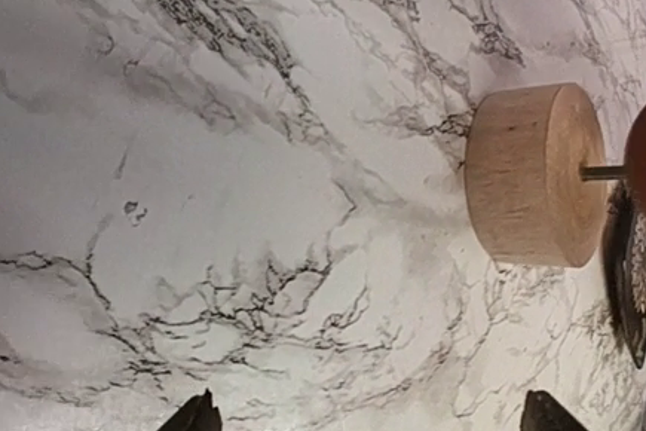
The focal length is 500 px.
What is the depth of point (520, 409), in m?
0.314
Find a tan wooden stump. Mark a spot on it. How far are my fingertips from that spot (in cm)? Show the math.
Where the fingertips would meet: at (370, 422), depth ≈ 9.3 cm
Tan wooden stump: at (536, 214), depth ≈ 24.4 cm
Forward = object depth − fingertip depth = 24.4 − 9.3 = 15.1 cm
Right of the fingertips ≈ 8.6 cm
Down from the fingertips ≈ -2.6 cm
Distance = √(forward² + right² + down²) = √(15.1² + 8.6² + (-2.6)²) = 17.6 cm
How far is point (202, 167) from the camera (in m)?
0.158
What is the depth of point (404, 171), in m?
0.232
